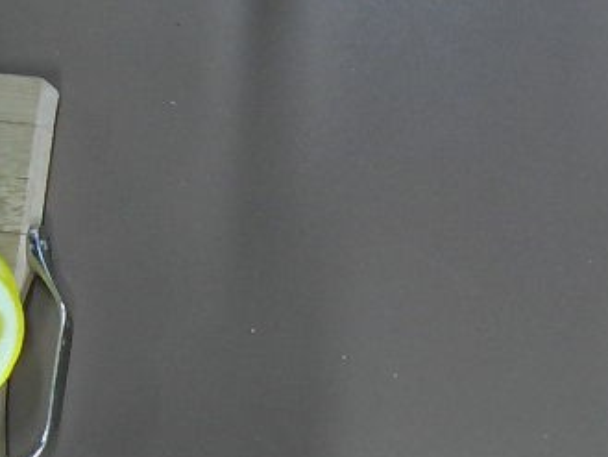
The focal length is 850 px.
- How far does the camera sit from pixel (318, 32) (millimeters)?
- Depth: 370 mm.
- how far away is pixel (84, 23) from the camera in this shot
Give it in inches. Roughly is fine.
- 15 in from the camera.
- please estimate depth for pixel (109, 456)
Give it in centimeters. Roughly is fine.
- The camera is 35 cm from pixel (109, 456).
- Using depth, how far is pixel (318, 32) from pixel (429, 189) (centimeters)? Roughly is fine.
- About 8 cm, straight-line.
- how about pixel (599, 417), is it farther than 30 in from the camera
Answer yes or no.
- No
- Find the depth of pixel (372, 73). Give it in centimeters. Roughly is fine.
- Pixel (372, 73) sits about 36 cm away.
